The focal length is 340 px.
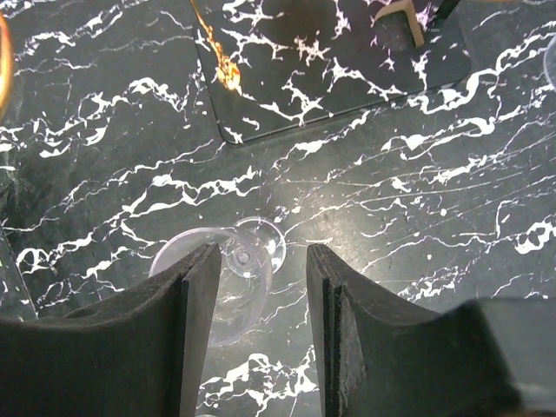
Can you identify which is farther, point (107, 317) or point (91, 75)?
point (91, 75)

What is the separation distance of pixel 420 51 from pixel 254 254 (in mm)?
268

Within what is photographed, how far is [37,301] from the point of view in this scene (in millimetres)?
367

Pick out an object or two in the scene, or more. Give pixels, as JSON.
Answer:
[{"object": "glass", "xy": [234, 269]}]

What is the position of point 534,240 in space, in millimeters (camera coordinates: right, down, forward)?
(267, 30, 352)

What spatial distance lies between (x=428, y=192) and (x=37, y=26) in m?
0.465

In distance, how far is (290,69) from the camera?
346mm

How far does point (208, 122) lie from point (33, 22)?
9.02 inches

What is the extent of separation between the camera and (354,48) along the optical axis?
0.344 m

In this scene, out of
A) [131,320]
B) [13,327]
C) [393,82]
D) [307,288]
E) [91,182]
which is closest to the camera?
[13,327]

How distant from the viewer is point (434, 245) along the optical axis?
0.355 metres

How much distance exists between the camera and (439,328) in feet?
0.134

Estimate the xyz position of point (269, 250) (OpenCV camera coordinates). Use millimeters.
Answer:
(-9, 41, 360)

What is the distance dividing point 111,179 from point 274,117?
0.619ft

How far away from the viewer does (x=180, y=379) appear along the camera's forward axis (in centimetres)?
9.2

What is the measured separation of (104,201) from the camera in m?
0.368

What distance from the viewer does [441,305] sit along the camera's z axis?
353mm
